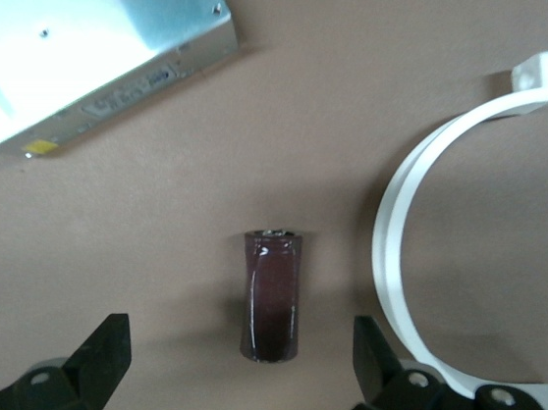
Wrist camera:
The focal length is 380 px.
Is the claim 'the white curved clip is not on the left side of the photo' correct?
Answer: Yes.
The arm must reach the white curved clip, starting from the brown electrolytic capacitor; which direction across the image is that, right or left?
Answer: Right.
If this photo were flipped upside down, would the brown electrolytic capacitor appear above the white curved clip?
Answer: Yes.
